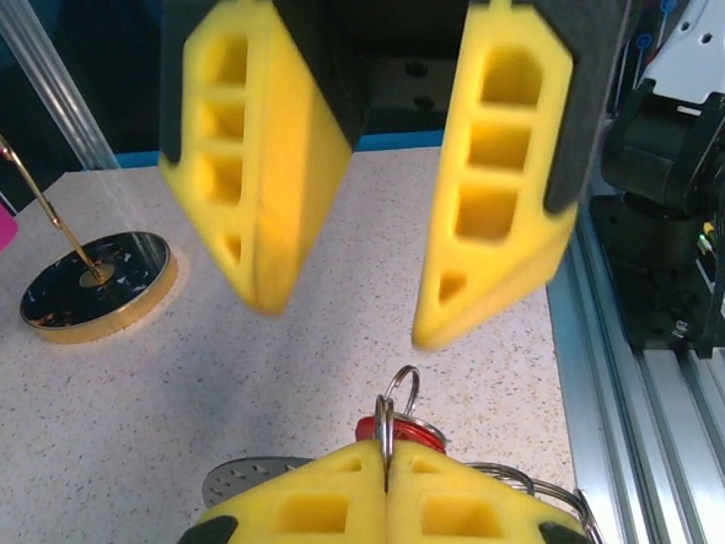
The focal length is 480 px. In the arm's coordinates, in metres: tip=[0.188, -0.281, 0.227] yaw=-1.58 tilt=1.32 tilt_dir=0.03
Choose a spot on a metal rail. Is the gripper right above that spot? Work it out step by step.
Metal rail: pixel (676, 405)
Where the gripper would land: below the image
Error right in the image ~ 0.167 m
Error up in the image ~ 0.149 m
Image right, in the arm's axes = (cos(yaw), sin(yaw)) = (cos(-1.58), sin(-1.58)) = (-0.009, -1.000)
Image up, in the arm's axes = (-sin(yaw), cos(yaw)) = (1.000, -0.009)
Move = error right * image right + error up * image up = 0.167 * (-0.009, -1.000) + 0.149 * (1.000, -0.009) = (0.147, -0.168) m
New position = tip + move = (0.188, -0.281) + (0.147, -0.168) = (0.335, -0.449) m
Distance to move = sqrt(0.147**2 + (-0.168)**2) = 0.223 m
Lined up (within 0.02 m)? 0.223 >= 0.02, so no
